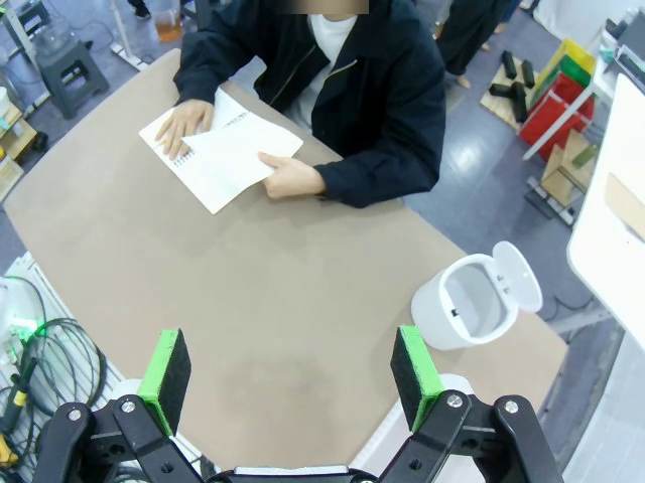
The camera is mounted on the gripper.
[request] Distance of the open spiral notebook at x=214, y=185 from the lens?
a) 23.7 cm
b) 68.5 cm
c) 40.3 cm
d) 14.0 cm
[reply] b)
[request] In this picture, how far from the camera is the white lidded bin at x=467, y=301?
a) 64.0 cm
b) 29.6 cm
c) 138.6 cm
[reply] a)
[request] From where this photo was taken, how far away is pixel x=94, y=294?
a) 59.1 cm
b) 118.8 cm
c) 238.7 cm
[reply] a)
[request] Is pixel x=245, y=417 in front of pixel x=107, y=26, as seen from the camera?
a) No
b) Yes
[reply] b)
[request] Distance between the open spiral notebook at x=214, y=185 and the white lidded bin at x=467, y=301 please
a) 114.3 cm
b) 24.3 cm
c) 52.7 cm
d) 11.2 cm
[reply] c)
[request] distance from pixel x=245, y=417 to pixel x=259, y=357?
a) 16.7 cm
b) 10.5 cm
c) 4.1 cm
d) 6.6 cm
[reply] b)
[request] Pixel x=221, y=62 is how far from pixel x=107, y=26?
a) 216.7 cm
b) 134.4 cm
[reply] a)
